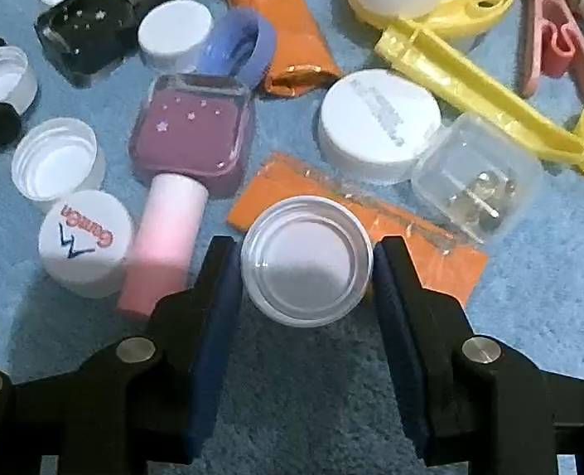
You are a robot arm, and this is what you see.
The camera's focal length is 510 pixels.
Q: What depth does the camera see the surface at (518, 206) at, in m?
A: About 0.137 meters.
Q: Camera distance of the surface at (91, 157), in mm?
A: About 154 millimeters.
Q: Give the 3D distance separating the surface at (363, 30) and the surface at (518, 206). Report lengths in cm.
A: About 9.2 centimeters.
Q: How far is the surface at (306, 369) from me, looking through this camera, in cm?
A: About 13.3 centimeters.
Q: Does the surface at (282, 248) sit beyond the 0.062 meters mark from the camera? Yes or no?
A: Yes.
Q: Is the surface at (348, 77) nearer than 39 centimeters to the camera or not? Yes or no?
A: Yes.
